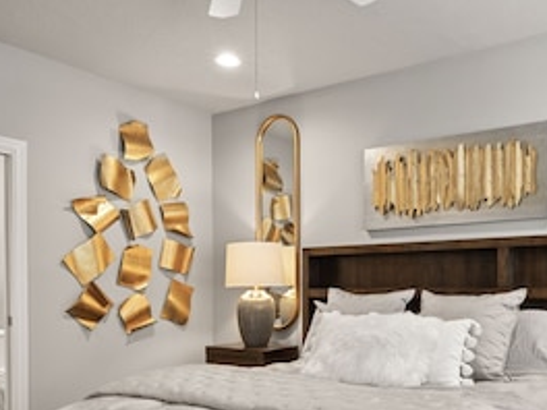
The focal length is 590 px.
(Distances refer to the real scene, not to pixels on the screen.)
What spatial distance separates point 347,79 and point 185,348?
2.55 m

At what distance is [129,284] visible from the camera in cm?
466

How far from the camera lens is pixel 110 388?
8.50ft

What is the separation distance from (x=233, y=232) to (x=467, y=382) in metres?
2.92

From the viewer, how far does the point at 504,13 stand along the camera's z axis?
133 inches

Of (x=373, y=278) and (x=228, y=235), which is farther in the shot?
(x=228, y=235)

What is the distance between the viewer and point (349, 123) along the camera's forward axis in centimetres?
452

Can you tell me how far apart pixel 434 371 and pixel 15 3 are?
9.82 ft

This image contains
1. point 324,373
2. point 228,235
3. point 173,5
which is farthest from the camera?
point 228,235

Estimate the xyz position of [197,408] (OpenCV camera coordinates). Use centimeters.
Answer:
(-27, 76, 217)

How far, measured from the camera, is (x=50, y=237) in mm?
4304

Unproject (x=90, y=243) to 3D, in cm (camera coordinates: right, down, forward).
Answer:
(-126, 31, 446)

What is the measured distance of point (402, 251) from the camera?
399 cm

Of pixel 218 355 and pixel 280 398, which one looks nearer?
pixel 280 398

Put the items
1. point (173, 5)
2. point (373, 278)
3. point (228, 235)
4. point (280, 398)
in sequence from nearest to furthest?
point (280, 398)
point (173, 5)
point (373, 278)
point (228, 235)

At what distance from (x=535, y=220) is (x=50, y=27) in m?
3.15

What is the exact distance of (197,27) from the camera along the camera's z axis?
12.5 ft

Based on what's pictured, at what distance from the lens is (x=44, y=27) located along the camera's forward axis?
3.97 m

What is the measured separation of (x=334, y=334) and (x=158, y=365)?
2232mm

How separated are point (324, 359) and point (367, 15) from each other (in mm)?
1969

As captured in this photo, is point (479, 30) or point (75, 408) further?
point (479, 30)

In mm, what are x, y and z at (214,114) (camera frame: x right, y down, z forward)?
(-468, -752, 5494)

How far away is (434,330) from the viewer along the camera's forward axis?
276 cm
